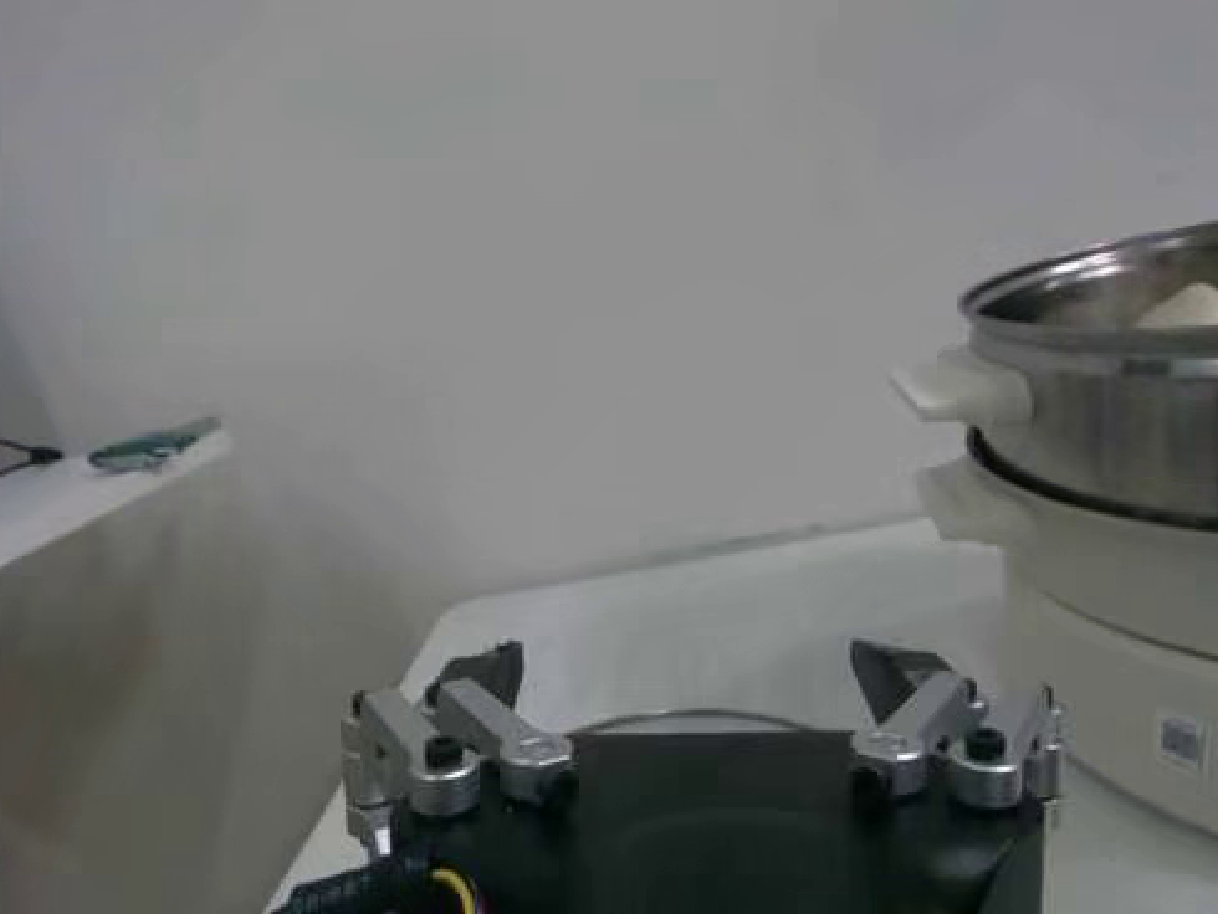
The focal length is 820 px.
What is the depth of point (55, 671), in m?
0.792
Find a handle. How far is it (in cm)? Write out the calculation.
Pixel: (955, 388)
Edges: (898, 387), (1027, 387)
Size in the image = 1027 - 898 = 129 px
Real size ~ 5.6 cm
Distance from the camera = focal length * real size / size in the image = 820 * 5.6 / 129 = 35.6 cm
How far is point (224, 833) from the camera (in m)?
0.842
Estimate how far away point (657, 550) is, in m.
0.729
